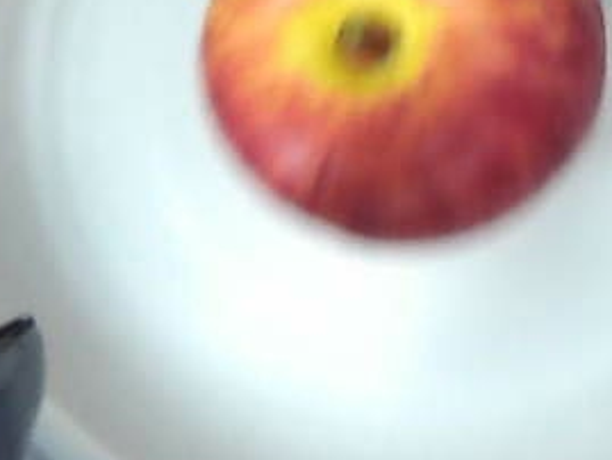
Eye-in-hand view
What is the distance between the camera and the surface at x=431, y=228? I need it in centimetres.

Estimated at 16.9 cm.

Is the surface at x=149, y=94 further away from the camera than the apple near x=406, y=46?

yes

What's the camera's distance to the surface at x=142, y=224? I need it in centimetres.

Roughly 23.8 cm.

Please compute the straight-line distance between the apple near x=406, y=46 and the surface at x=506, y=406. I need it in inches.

It comes to 3.9 in.

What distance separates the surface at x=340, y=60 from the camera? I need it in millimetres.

Roughly 165 mm.

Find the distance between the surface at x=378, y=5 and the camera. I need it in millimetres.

Depth: 161 mm.

